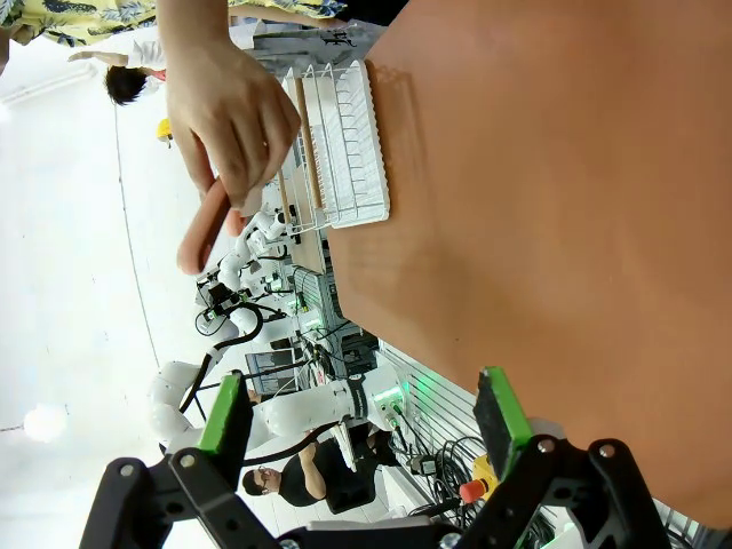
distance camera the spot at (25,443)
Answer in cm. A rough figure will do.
390 cm.
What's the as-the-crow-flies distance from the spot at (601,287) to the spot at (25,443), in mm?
6376 mm.
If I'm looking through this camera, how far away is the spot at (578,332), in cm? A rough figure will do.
36 cm.
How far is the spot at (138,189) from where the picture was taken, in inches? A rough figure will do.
176 in.
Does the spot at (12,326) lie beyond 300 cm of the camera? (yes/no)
Yes.
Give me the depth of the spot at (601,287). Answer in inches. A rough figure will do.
13 in.
